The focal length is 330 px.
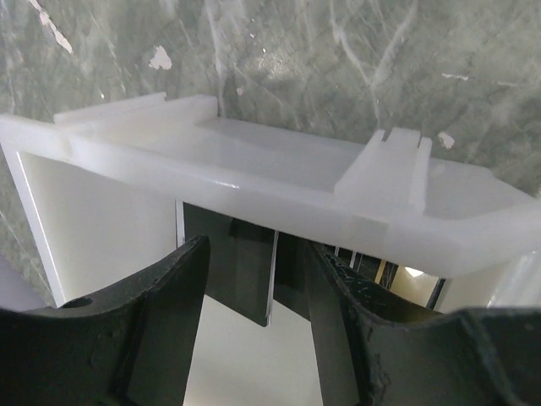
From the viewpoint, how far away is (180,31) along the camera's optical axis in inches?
6.03

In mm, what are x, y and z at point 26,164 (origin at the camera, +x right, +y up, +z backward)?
(-83, 14, -112)

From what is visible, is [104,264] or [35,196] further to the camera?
[104,264]

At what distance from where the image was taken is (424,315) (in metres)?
0.066

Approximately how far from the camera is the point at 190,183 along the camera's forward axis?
3.18 inches

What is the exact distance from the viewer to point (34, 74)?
210 mm

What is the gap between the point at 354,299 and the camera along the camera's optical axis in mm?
77

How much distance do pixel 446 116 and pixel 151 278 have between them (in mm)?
115

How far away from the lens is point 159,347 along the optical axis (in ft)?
0.269

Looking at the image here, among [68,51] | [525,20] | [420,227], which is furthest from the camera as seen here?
[68,51]

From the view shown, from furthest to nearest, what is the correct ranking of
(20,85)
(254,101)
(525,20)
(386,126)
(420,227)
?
(20,85)
(254,101)
(386,126)
(525,20)
(420,227)

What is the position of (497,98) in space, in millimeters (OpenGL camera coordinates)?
(78, 36, -112)

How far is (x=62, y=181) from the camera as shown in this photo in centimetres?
12.4

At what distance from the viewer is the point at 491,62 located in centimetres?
10.8

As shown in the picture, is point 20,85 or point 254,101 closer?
point 254,101

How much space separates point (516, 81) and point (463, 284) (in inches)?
3.03

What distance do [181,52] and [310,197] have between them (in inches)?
4.88

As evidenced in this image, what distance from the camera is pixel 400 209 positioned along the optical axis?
6.6 centimetres

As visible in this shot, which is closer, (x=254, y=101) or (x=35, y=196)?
(x=35, y=196)

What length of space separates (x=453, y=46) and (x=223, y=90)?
0.096 metres

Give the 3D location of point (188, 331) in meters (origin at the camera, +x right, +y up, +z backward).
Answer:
(-0.027, -0.041, -0.108)

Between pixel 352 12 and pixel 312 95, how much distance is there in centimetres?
3.3
